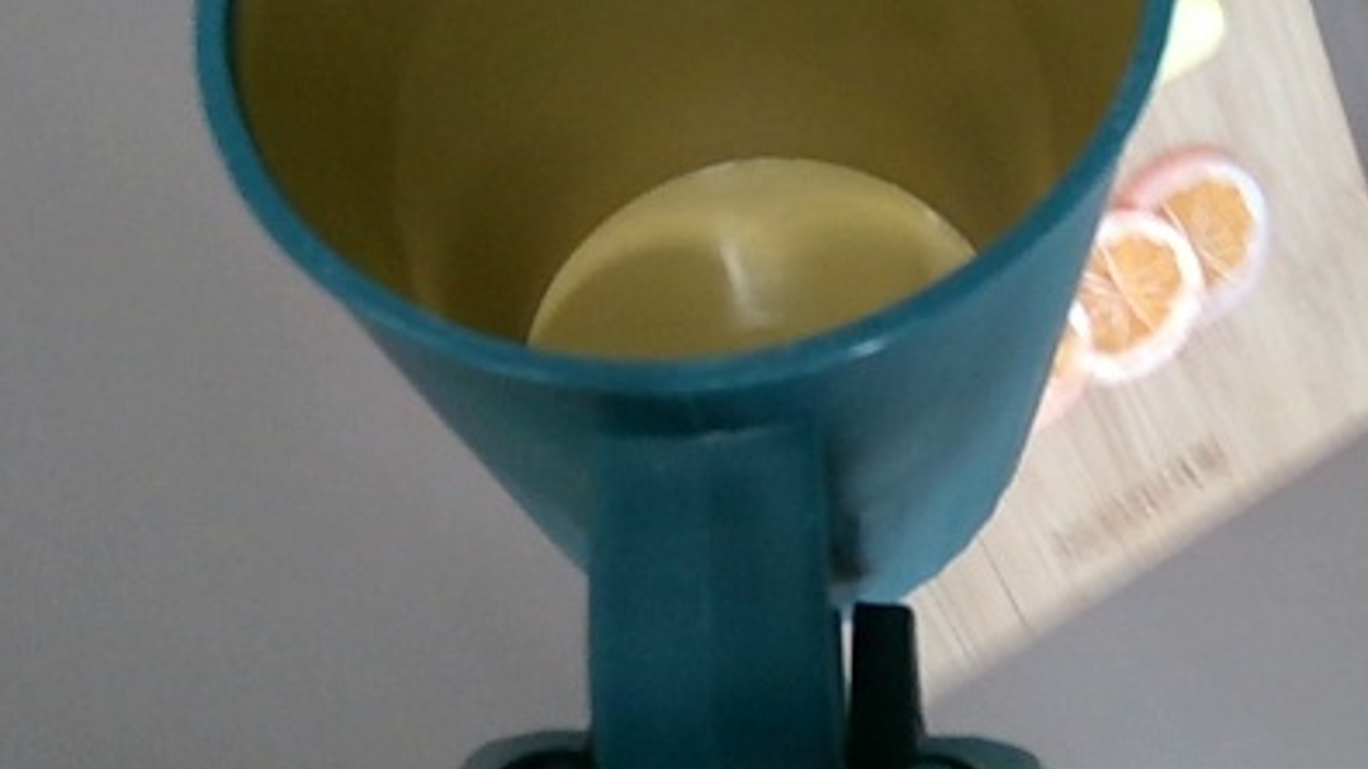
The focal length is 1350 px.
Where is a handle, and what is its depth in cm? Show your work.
Location: (718, 670)
Edges: (588, 652), (841, 640)
Apparent span = √((841 - 588)² + (652 - 640)²) = 253 px
Physical span ≈ 1.9 cm
Distance from the camera = focal length × physical span / apparent span = 1350 × 1.9 / 253 = 10.1 cm
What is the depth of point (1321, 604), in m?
0.542
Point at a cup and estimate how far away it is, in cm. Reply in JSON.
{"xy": [687, 1], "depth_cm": 15.7}
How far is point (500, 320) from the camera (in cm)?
17.0
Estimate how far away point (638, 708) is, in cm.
9.7
